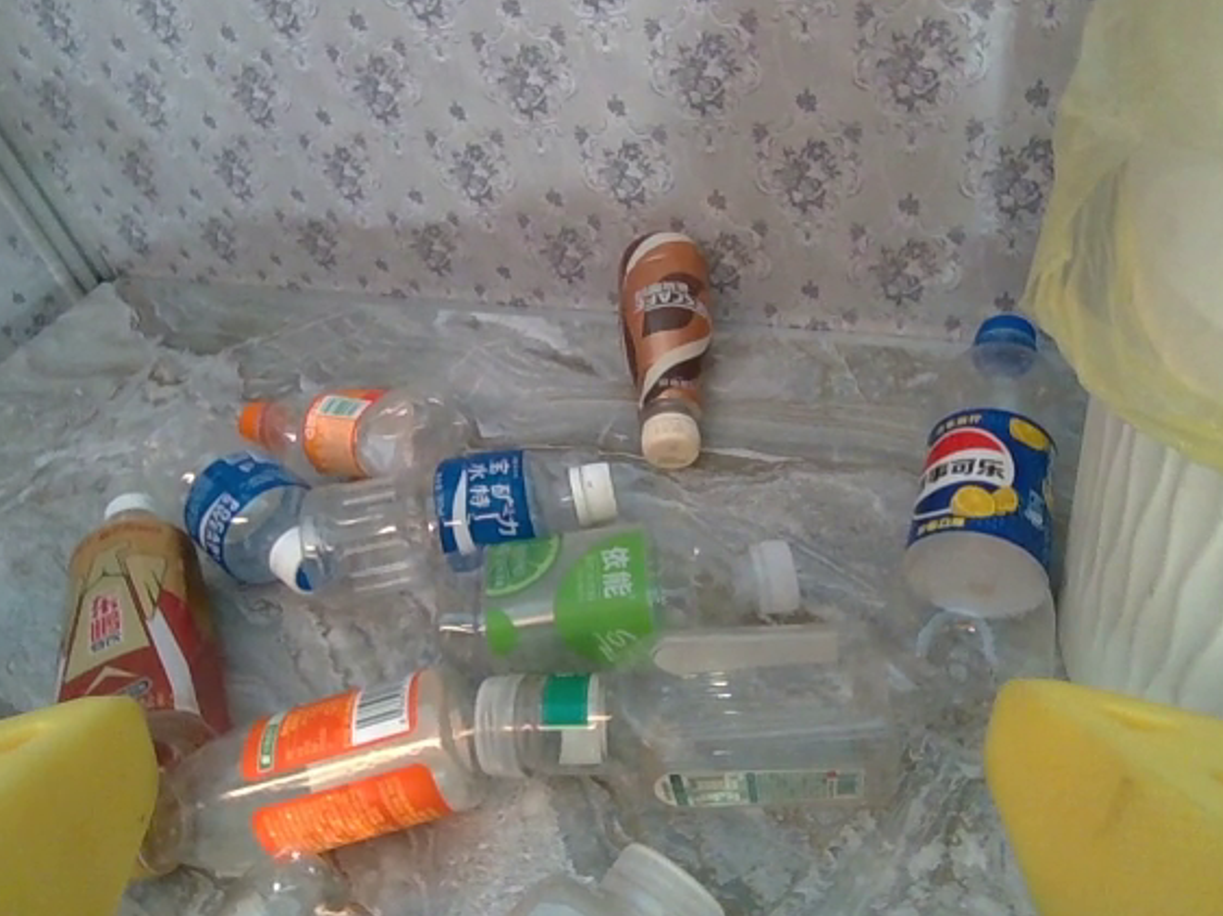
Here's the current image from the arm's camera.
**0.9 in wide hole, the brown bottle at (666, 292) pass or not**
No

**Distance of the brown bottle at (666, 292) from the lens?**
20.4 in

